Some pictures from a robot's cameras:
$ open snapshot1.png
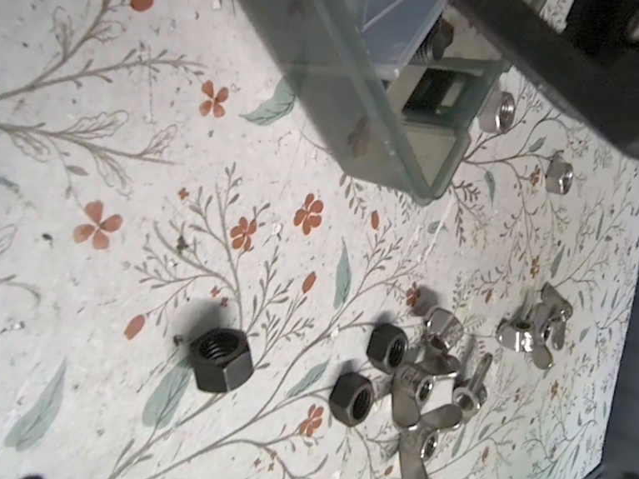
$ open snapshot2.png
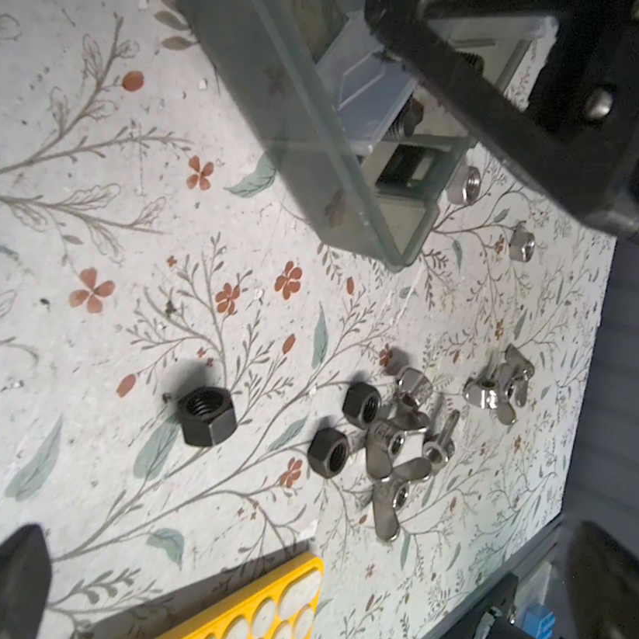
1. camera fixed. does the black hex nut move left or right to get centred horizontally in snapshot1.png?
right
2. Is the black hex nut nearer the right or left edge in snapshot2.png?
left
